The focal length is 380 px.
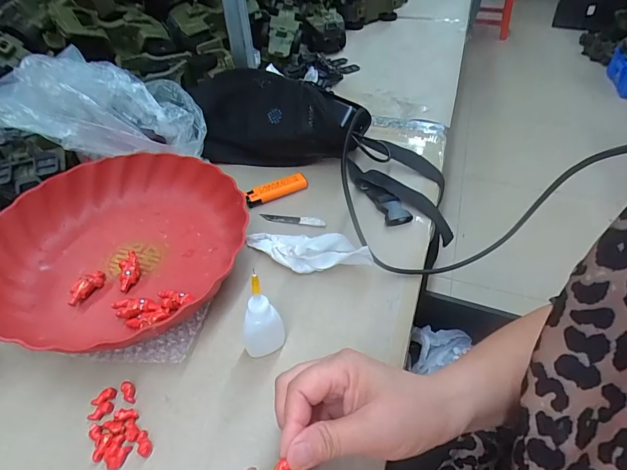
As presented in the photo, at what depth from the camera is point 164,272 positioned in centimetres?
39.3

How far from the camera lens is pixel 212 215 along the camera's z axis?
0.434 m

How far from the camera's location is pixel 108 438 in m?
0.283

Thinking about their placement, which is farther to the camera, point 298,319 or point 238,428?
point 298,319

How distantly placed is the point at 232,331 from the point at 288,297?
0.062 meters

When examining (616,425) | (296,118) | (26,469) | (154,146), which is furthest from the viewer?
(296,118)

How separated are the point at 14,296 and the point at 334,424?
1.070 feet

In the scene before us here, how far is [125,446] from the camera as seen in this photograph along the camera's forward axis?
27.9cm

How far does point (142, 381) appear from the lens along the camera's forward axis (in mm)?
319

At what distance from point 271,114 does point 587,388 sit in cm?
43.1

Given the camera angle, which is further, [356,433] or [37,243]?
[37,243]

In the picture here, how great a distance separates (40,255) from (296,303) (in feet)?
0.911

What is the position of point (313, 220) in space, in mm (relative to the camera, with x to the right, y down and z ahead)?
(0, -17, 444)

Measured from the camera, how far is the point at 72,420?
0.989ft

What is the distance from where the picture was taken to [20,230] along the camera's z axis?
15.63 inches

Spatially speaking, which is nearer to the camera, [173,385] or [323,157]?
[173,385]

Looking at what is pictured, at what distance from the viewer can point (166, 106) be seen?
47.3cm

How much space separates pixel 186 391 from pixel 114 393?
0.199 ft

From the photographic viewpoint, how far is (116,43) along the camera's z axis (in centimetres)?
69.0

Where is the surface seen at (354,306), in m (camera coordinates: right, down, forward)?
(0.039, 0.069, 0.370)

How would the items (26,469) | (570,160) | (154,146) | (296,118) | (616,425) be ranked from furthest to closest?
(570,160) > (296,118) > (154,146) > (26,469) > (616,425)

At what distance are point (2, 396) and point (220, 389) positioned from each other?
0.184m

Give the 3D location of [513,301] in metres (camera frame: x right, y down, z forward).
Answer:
(0.649, 0.216, 1.247)
